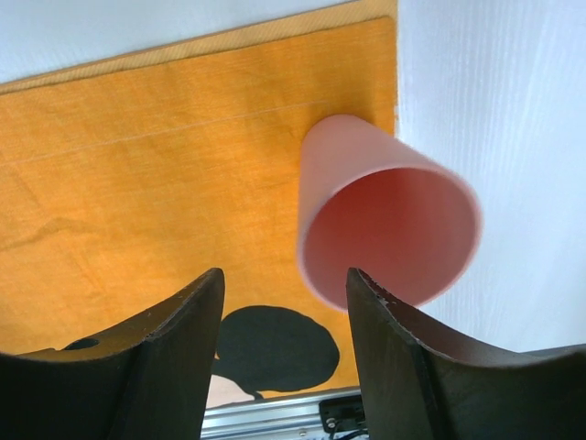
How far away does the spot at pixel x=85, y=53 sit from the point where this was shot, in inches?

9.0 in

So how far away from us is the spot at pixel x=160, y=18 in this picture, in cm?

22.1 cm

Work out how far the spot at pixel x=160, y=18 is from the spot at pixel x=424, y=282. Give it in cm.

22.3 cm

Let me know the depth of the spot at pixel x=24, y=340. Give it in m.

0.374 m

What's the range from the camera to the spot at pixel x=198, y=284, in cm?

11.8 cm

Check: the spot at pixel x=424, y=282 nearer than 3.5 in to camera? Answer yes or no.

no

